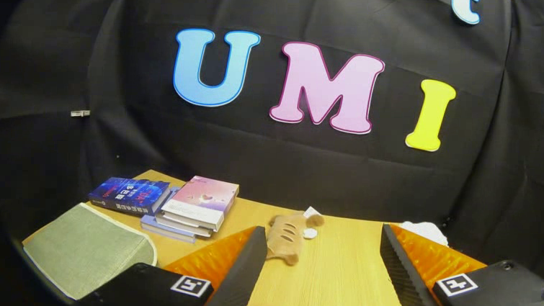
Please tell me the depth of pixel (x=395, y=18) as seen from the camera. 66.9 centimeters
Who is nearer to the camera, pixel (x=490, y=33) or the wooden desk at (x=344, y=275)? the wooden desk at (x=344, y=275)
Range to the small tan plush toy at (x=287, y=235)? 56.8 centimeters
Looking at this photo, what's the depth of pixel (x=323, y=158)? 83.7 centimeters
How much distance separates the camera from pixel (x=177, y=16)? 80.2 centimeters
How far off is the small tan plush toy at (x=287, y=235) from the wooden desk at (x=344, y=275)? 18.3 centimeters
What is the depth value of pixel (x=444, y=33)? 64.6 centimeters
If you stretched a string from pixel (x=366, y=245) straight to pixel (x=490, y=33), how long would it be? 118.0 centimeters
